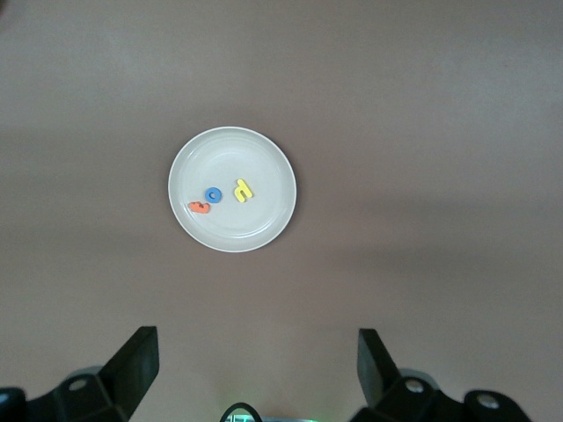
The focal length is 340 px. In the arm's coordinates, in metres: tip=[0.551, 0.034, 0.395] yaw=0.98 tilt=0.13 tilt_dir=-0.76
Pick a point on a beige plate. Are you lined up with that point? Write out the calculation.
Beige plate: pixel (246, 149)
Where the gripper would land: (279, 191)
Error right in the picture: about -0.050 m
Error up in the picture: about 0.067 m
Picture right, in the arm's axes = (cos(yaw), sin(yaw)) = (cos(0.98), sin(0.98)) = (0.557, 0.830)
Picture up, in the arm's axes = (-sin(yaw), cos(yaw)) = (-0.830, 0.557)
Move = error right * picture right + error up * picture up = -0.050 * (0.557, 0.830) + 0.067 * (-0.830, 0.557) = (-0.083, -0.004) m
Target = tip + move = (0.551, 0.034) + (-0.083, -0.004) = (0.468, 0.030) m
Length of the move = sqrt((-0.083)^2 + (-0.004)^2) = 0.083 m
Lined up (within 0.02 m)? 0.083 >= 0.02, so no
